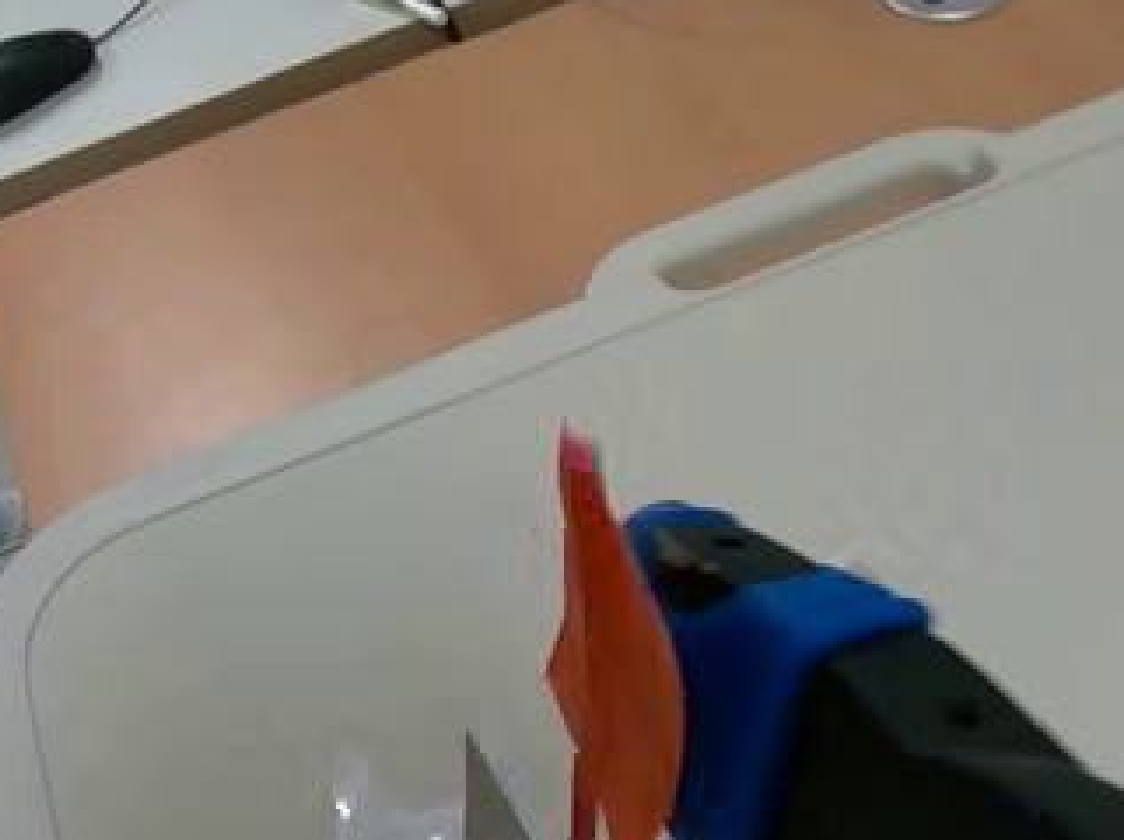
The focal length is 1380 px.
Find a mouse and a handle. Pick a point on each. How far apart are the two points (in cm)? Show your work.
Mouse: at (12, 75), depth: about 86.9 cm
Handle: at (824, 204), depth: about 40.3 cm
Difference across the image: about 41.4 cm
Depth difference = 86.9 - 40.3 = 46.6 cm
Total distance = sqrt(difference across the image^2 + depth difference^2) = sqrt(41.4^2 + 46.6^2) = 62.3 cm
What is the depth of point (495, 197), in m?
0.750
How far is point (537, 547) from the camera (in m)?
0.341
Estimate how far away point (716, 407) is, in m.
0.357
